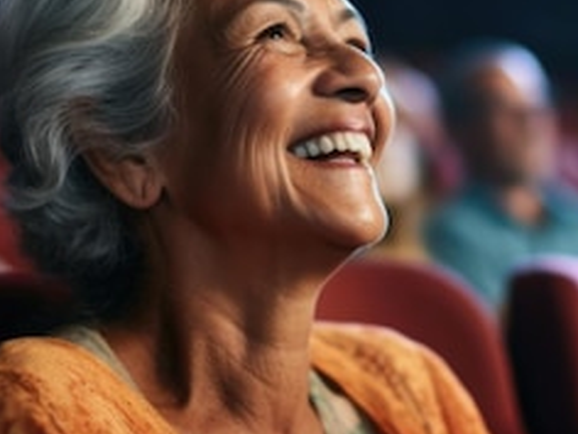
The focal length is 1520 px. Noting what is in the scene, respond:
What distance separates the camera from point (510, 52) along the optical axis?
9.24 ft

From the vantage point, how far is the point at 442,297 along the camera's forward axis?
3.96ft

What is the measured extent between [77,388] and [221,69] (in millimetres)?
210

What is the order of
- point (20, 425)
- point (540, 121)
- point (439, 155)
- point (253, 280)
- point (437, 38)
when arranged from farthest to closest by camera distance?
point (437, 38)
point (439, 155)
point (540, 121)
point (253, 280)
point (20, 425)

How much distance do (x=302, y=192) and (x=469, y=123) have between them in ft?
5.93

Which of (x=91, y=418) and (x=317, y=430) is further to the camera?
(x=317, y=430)

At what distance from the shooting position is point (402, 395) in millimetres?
993

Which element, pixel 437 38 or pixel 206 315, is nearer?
pixel 206 315

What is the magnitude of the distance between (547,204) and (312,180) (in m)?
1.79

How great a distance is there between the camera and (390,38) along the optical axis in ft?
22.8

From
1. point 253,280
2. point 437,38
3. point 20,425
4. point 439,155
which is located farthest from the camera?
point 437,38

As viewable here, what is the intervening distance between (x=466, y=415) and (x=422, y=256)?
1187mm

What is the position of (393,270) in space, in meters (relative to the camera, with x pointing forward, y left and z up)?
(1.22, -0.08, -0.04)

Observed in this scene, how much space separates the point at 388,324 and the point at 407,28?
19.9ft

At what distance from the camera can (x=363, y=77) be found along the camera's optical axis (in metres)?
0.89

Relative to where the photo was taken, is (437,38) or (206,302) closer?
(206,302)

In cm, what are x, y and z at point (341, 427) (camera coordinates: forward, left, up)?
(95, -3, -13)

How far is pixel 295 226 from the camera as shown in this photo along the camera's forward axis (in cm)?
86

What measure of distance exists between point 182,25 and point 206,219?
0.11m

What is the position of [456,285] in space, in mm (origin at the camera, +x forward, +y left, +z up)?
(1218, -135, -55)

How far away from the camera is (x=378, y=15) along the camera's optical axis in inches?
277

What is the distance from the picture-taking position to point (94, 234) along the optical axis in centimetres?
91

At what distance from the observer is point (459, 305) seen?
3.95 ft
